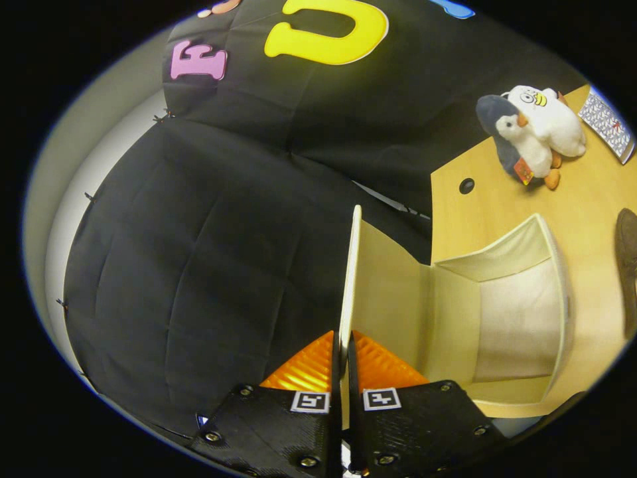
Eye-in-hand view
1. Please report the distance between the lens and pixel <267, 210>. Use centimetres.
Pixel <267, 210> has a depth from the camera of 87.9 cm.
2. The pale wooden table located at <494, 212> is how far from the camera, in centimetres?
Relative to the camera, the pale wooden table located at <494, 212> sits at a depth of 40.9 cm.
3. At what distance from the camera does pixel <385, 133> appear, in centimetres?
The range from the camera to pixel <385, 133> is 67.8 cm.
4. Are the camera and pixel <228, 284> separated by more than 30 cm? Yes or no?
yes
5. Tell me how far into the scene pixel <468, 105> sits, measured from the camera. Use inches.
Pixel <468, 105> has a depth from the camera of 16.2 in.
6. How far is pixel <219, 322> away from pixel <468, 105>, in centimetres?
Pixel <219, 322> and pixel <468, 105> sit about 118.4 cm from each other.
